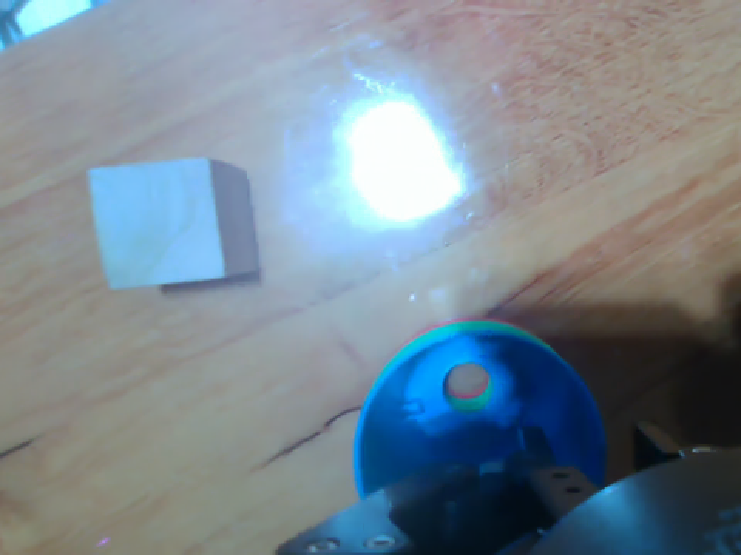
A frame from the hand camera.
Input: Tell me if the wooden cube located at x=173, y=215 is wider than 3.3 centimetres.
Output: yes
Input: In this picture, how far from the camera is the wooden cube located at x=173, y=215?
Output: 27.5 centimetres
